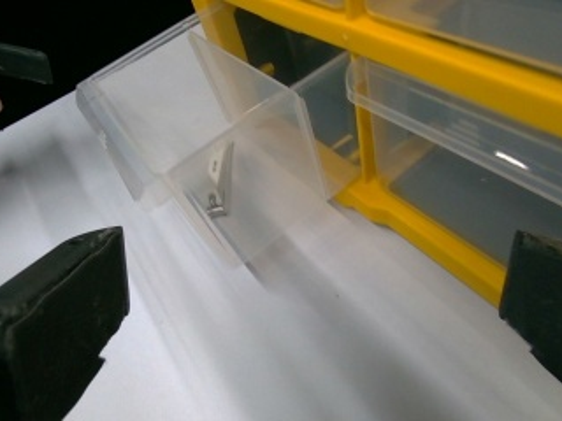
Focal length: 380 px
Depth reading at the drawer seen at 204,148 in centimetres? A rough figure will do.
The drawer seen at 204,148 sits about 15 cm away.
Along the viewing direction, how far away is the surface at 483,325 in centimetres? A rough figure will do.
About 18 cm from the camera.
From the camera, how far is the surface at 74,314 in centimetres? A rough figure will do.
The surface at 74,314 sits about 7 cm away.
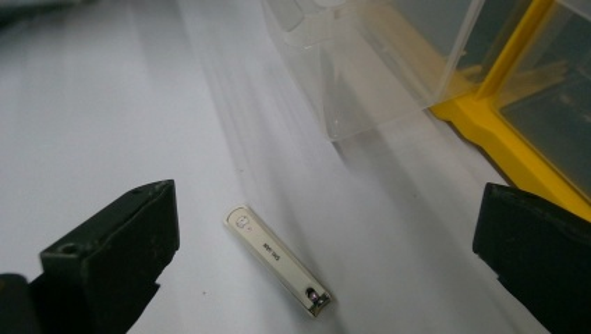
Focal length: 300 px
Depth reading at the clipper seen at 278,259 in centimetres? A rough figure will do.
The clipper seen at 278,259 sits about 15 cm away.
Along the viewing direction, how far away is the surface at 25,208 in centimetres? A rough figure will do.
About 19 cm from the camera.
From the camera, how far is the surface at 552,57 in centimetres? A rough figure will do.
The surface at 552,57 sits about 13 cm away.
